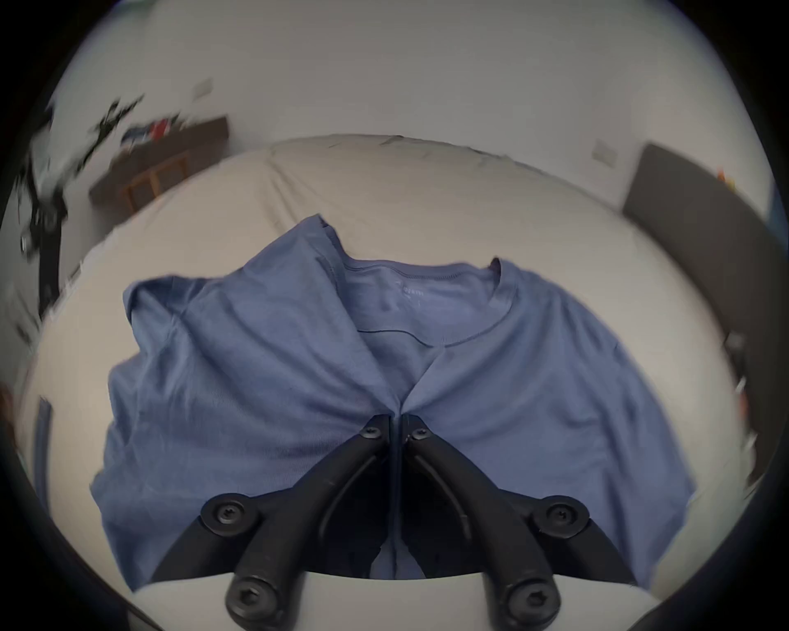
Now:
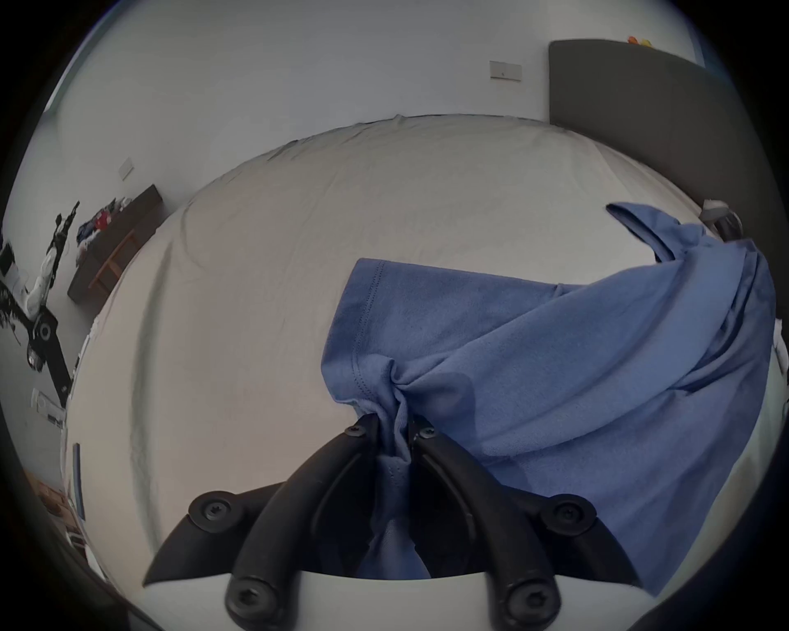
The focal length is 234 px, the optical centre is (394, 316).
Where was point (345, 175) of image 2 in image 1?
[536, 221]
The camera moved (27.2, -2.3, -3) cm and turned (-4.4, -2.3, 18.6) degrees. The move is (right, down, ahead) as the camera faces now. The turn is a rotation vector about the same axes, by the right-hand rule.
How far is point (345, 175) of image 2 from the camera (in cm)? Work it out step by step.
Same point in image 1: (536, 221)
Lens distortion: too large to triangulate
Depth by eye ≈ 34.1 cm
